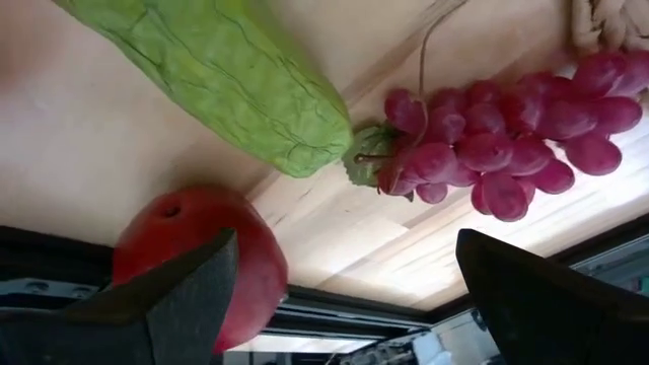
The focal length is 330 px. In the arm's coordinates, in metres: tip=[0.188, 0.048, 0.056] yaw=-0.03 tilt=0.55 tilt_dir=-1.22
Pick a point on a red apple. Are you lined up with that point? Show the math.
Red apple: pixel (254, 279)
Going straight down, the gripper lands at: (329, 166)
Gap right in the picture ≈ -0.039 m
Gap up in the picture ≈ -0.044 m
Picture right, in the arm's axes = (cos(yaw), sin(yaw)) = (cos(-0.03), sin(-0.03)) = (1.000, -0.030)
Picture up, in the arm's axes = (-sin(yaw), cos(yaw)) = (0.030, 1.000)
Move = gap right · picture right + gap up · picture up = -0.039 · (1.000, -0.030) + (-0.044) · (0.030, 1.000) = (-0.040, -0.043) m
Target = tip + move = (0.188, 0.048) + (-0.040, -0.043) = (0.148, 0.005) m
Distance to move = √((-0.040)² + (-0.043)²) = 0.059 m
Lined up (within 0.02 m)? 0.059 ≥ 0.02, so no
